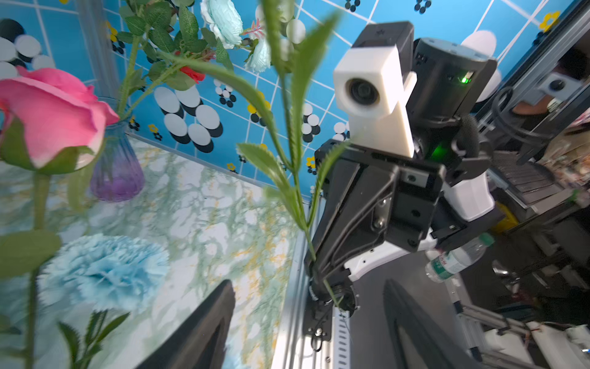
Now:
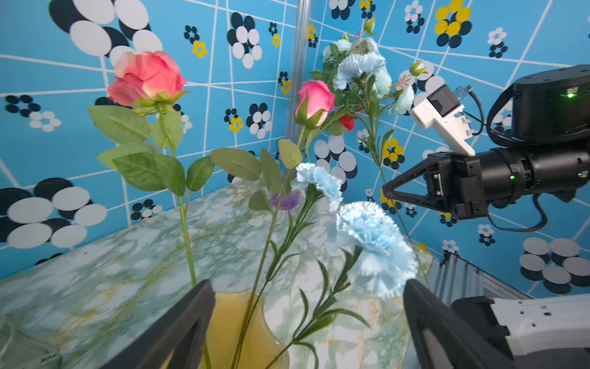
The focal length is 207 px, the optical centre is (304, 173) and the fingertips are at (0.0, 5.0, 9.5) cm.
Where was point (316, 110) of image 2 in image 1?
[57, 149]
